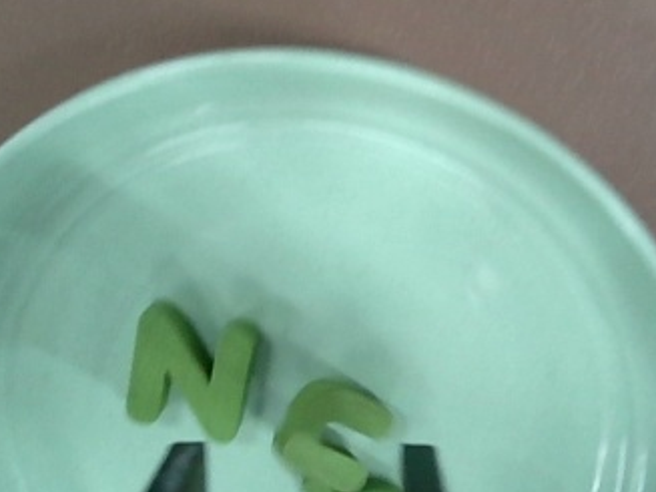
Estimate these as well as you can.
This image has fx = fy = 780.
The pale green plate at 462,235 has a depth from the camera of eighteen centimetres.
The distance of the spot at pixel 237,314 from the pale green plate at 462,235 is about six centimetres.
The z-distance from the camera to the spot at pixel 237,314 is twenty centimetres.
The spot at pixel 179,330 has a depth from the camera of nineteen centimetres.
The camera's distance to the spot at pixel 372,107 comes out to seventeen centimetres.
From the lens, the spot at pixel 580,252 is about seventeen centimetres away.
